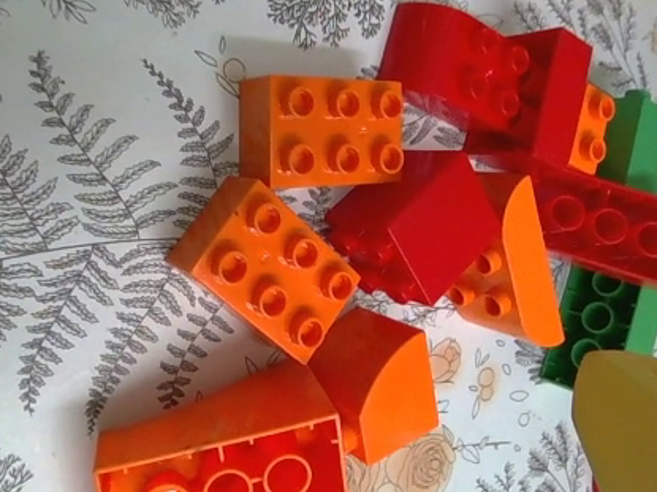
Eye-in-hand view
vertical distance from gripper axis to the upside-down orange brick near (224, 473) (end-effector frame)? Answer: Down: 7.7cm.
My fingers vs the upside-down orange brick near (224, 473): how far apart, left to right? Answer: Left: 1.3cm.
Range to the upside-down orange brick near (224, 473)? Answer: 16.5cm.
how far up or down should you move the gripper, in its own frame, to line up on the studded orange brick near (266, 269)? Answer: Down: 3.0cm.
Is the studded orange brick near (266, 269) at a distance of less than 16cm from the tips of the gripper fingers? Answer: Yes.
